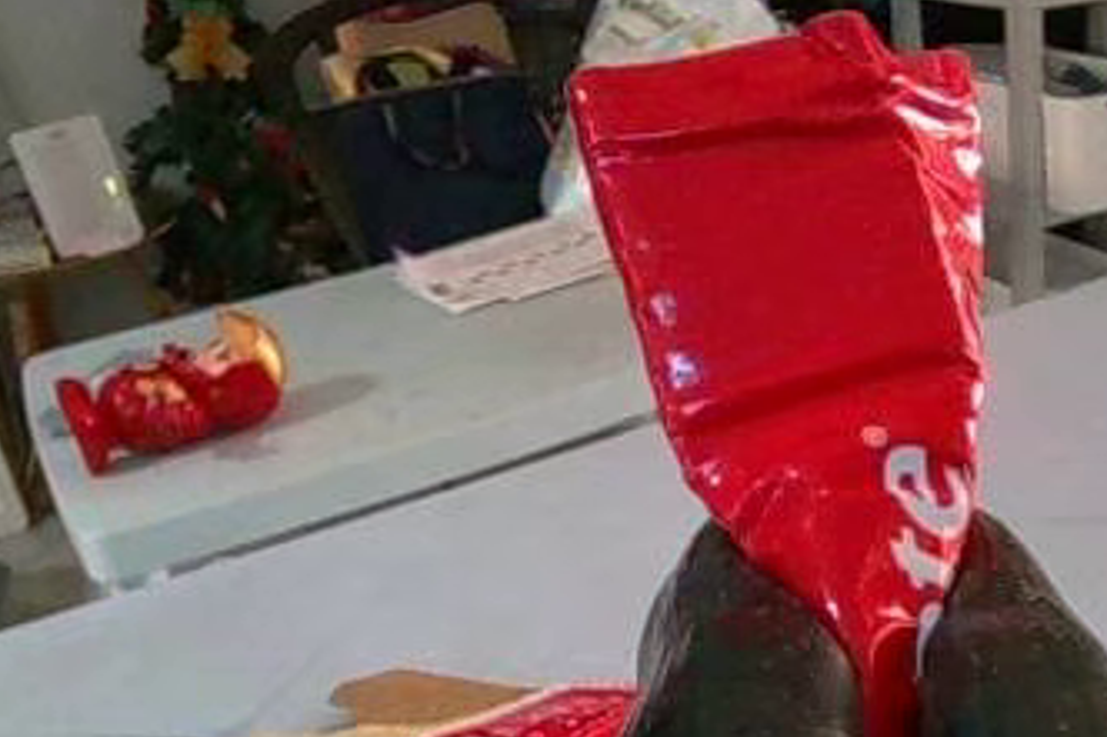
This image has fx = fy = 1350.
(1) Tell me if the crumpled red wrapper @ (798, 328) would slide into a 1.7 inches opening without touching the sides. Format: JSON
Solution: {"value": true}
